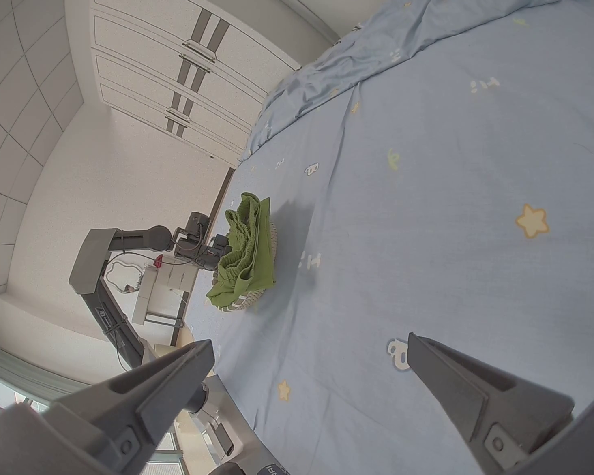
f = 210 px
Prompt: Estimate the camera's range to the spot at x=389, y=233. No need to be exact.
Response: Approx. 28 cm.

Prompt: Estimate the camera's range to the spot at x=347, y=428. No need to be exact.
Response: Approx. 21 cm.

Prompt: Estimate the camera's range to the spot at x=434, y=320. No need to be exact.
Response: Approx. 19 cm.

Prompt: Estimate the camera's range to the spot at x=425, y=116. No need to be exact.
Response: Approx. 29 cm.

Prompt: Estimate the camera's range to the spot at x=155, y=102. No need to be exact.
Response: Approx. 149 cm.

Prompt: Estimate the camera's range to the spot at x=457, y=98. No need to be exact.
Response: Approx. 25 cm.

